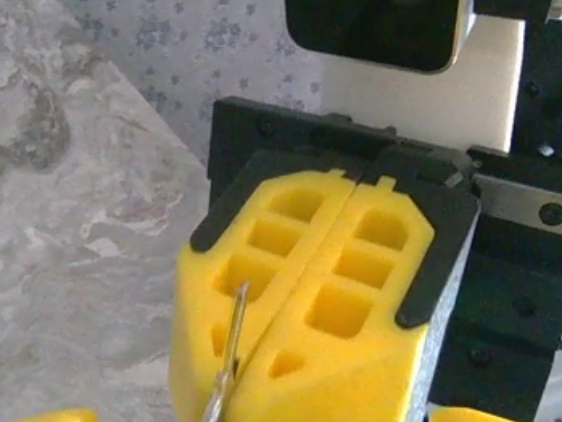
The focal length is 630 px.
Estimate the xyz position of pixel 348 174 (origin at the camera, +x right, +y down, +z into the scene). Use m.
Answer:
(0.015, -0.008, 0.144)

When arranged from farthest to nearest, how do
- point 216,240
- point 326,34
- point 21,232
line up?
1. point 21,232
2. point 326,34
3. point 216,240

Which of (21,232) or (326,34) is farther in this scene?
(21,232)

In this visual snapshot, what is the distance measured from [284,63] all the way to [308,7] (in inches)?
23.55

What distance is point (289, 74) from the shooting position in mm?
740

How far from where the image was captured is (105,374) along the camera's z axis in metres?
0.463

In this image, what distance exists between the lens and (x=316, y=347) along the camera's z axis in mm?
107

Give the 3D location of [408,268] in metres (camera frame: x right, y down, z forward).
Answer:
(0.024, 0.011, 0.120)

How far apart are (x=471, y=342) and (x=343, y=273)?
5.9cm

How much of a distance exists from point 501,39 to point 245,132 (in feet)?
0.220

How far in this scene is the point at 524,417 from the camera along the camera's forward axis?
0.163 m

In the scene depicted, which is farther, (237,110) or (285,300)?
(237,110)

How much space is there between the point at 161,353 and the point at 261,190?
0.413 m

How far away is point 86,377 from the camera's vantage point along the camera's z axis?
44.7 centimetres

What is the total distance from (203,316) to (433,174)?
0.208ft

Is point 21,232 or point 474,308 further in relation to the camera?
point 21,232

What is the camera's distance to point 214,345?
0.109 m

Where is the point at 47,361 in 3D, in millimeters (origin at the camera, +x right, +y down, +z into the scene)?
(-161, 104, 430)

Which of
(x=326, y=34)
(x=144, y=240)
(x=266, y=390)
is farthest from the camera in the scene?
(x=144, y=240)

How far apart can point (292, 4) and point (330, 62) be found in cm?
2.0

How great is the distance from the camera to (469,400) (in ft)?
0.549

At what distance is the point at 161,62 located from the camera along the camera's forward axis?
0.765 m

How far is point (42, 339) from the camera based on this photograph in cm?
43.6
